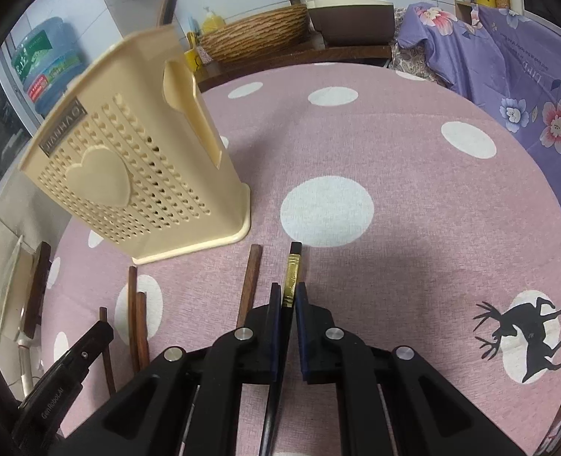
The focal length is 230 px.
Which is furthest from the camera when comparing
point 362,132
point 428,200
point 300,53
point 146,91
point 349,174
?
point 300,53

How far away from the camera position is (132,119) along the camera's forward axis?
8.2cm

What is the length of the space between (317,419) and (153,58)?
19.9 cm

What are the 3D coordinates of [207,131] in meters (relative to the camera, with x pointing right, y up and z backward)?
(-0.048, 0.064, -0.136)

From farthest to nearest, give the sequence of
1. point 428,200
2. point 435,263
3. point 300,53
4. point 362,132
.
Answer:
point 300,53, point 362,132, point 428,200, point 435,263

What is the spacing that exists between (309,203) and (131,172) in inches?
5.08

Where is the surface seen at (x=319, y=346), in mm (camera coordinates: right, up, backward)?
(13, -40, -70)

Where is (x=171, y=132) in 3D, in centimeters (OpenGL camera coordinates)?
(-5.4, 4.7, -9.7)

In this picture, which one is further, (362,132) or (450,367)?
(362,132)

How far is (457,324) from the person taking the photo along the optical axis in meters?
0.095

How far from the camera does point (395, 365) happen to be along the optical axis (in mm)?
54

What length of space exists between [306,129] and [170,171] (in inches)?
6.74

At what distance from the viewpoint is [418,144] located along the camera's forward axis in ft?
0.596

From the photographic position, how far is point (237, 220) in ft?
0.553

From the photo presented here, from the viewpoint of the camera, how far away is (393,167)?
0.174m

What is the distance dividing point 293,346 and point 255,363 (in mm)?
64

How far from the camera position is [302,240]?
6.29 inches

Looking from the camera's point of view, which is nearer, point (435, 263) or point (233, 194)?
point (435, 263)

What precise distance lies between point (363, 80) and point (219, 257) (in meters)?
0.333

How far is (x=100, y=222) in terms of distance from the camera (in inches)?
5.57

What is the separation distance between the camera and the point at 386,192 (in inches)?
6.37

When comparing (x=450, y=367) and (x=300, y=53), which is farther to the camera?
(x=300, y=53)

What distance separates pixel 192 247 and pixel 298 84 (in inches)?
12.15
